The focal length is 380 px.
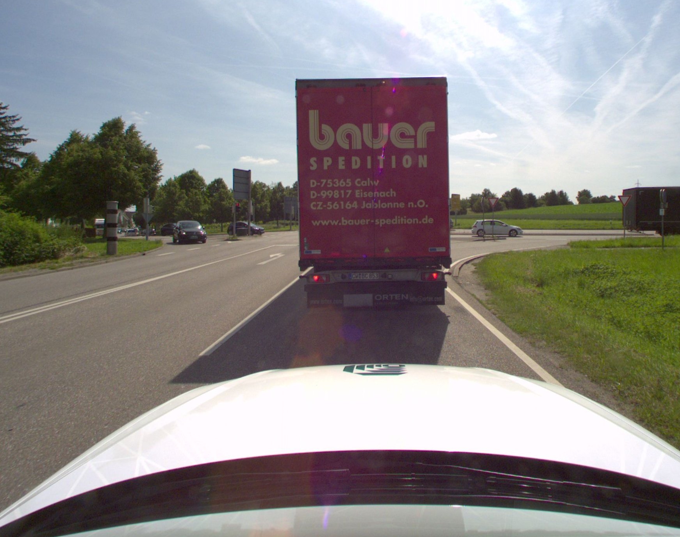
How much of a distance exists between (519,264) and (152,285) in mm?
11914

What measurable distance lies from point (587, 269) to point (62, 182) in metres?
32.6

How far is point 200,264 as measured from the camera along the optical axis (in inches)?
576

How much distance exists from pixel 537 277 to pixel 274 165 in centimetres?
916

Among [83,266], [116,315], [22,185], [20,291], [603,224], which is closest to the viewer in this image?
[116,315]

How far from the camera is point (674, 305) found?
684 cm

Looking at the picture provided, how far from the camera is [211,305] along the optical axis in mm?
7317

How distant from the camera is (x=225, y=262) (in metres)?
14.7

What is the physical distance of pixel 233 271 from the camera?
1205cm

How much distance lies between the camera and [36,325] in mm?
6238

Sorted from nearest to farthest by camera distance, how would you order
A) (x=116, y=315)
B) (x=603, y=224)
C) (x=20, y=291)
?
1. (x=116, y=315)
2. (x=20, y=291)
3. (x=603, y=224)

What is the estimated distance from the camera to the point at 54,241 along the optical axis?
19264 millimetres

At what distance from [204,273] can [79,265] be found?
5685 millimetres

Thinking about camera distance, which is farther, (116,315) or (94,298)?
(94,298)

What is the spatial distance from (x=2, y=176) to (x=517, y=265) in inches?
2460

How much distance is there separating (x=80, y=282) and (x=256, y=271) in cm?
444

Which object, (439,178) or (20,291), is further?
(20,291)

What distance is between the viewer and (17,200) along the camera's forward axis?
125 feet

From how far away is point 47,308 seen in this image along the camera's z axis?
7.46m

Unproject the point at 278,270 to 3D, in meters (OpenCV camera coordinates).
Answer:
(-1.87, 0.02, 12.15)

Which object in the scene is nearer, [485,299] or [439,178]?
[439,178]

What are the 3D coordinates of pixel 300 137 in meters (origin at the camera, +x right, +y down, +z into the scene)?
(-0.65, -2.20, 6.25)

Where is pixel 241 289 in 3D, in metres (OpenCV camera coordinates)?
(-2.20, 0.43, 8.98)
